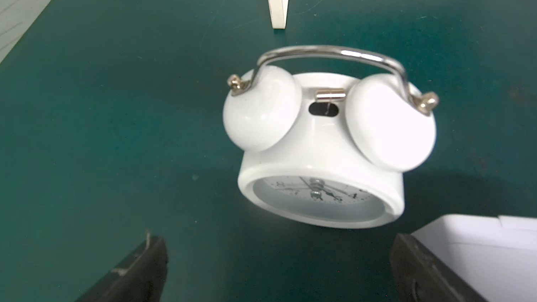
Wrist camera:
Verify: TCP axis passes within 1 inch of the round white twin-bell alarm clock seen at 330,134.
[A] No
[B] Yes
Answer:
A
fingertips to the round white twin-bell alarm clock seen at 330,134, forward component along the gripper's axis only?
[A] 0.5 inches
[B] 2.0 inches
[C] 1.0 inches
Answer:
C
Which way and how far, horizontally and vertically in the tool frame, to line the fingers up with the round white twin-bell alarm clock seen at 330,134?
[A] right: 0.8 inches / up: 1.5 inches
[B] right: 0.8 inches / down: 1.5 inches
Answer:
A
